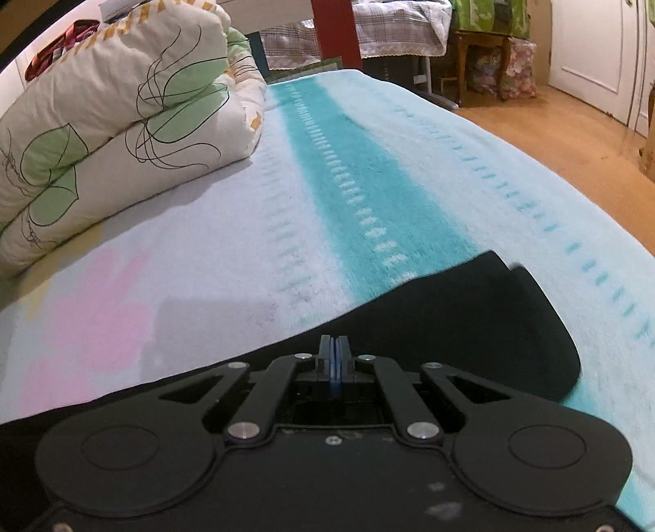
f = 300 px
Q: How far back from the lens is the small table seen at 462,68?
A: 115.8 cm
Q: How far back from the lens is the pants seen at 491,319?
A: 18.1 cm
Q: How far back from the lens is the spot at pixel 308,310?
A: 21.9 cm
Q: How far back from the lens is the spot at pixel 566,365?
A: 14.8 cm
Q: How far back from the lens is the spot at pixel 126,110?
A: 30.2 cm
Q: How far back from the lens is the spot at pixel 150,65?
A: 27.5 cm
